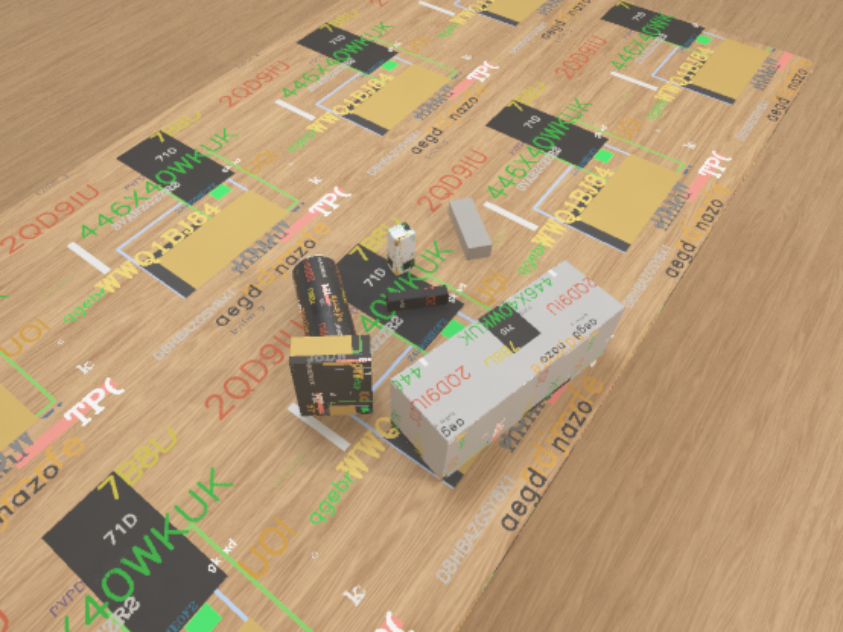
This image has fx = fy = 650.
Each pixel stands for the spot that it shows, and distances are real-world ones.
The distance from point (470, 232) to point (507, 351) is 0.226 m.
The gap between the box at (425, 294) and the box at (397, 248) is 0.038 m.
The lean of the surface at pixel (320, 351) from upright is 90 deg.
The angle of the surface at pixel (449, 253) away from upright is 90 deg.
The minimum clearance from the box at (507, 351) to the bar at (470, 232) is 0.101 m.
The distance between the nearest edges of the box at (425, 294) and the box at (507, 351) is 0.077 m.
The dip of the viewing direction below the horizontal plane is 53 deg.
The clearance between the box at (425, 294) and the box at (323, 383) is 0.102 m.
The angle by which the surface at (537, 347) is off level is 0 deg.
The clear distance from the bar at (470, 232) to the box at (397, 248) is 0.066 m.
